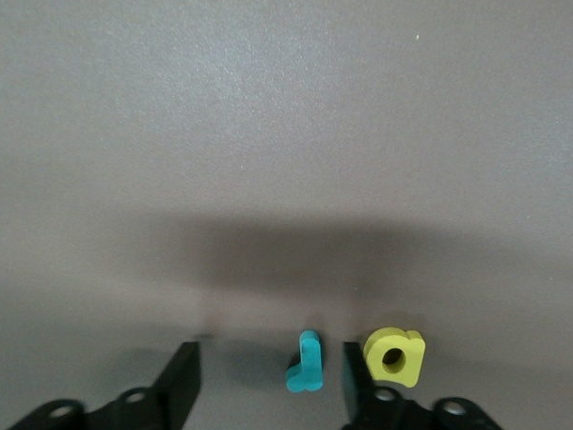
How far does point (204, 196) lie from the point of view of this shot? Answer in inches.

Around 6.0 in.

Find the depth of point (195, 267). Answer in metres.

Point (195, 267) sits about 0.158 m away.

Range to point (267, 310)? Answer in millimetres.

Approximately 161 mm.

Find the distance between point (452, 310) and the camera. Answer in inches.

6.3 in, roughly.

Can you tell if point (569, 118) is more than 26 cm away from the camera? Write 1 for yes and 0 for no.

0

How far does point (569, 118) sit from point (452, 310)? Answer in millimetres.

Roughly 94 mm in a straight line.

